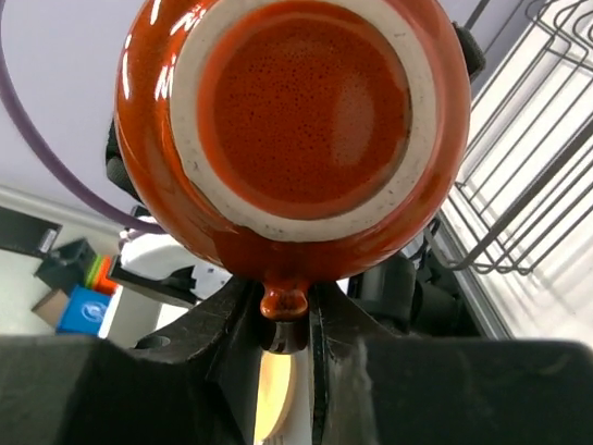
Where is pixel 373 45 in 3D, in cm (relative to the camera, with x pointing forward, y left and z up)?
(8.8, -1.6, 3.7)

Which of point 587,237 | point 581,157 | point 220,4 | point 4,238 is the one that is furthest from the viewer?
point 4,238

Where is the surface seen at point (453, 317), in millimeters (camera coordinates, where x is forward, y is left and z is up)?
(507, -186, -112)

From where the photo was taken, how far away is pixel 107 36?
56.7cm

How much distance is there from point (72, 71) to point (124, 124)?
1.942 ft

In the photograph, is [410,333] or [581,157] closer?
[581,157]

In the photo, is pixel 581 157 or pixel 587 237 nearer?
pixel 587 237

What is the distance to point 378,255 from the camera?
10.9 centimetres

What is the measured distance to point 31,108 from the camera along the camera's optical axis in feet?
2.00

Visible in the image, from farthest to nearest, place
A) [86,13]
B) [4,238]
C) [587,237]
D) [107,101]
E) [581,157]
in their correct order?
1. [4,238]
2. [107,101]
3. [86,13]
4. [581,157]
5. [587,237]

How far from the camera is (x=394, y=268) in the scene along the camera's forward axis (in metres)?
0.46

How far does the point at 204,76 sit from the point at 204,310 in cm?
4.9

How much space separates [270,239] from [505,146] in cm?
52.9

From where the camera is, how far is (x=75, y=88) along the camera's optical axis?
59.8cm

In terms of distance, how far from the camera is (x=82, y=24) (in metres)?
0.56

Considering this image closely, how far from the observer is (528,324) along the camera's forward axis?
1.410ft

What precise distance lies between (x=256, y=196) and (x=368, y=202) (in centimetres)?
2.5

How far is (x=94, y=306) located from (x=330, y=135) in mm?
2851

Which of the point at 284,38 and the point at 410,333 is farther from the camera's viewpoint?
the point at 410,333

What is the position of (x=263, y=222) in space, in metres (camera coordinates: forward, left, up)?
(0.094, 0.007, 0.000)

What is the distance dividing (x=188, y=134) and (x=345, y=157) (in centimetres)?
3.4

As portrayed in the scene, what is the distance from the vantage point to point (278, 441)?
2.771 ft

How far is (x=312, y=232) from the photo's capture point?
0.315ft
